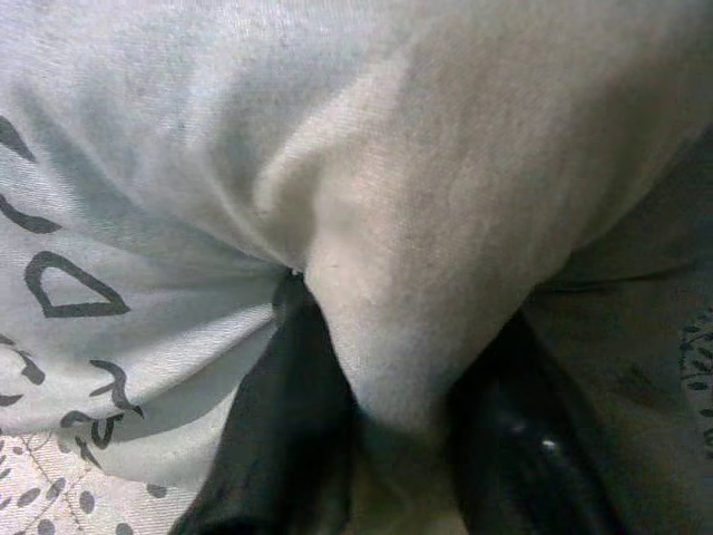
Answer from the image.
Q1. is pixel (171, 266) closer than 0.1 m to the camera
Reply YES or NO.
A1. YES.

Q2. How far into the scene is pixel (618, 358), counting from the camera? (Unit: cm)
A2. 9.8 cm.

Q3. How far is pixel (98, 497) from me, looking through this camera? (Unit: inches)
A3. 5.5 in.

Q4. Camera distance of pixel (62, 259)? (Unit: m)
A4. 0.089 m.

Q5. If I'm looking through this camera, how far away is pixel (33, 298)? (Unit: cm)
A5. 9.5 cm.

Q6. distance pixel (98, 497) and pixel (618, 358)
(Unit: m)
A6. 0.151 m.

